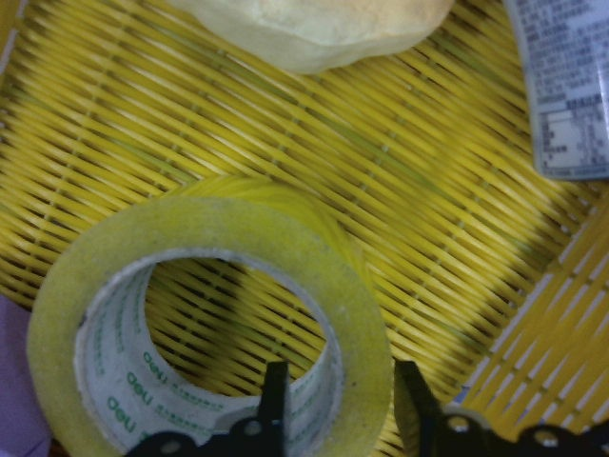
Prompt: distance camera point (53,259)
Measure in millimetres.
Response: 180 mm, roughly.

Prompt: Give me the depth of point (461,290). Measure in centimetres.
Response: Somewhere near 17.8 cm.

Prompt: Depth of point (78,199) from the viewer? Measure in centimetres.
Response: Looks like 17.6 cm.

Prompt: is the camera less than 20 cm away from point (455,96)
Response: yes

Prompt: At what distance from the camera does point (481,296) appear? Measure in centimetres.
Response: Around 17.8 cm.

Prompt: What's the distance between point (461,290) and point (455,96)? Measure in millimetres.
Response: I get 76 mm.

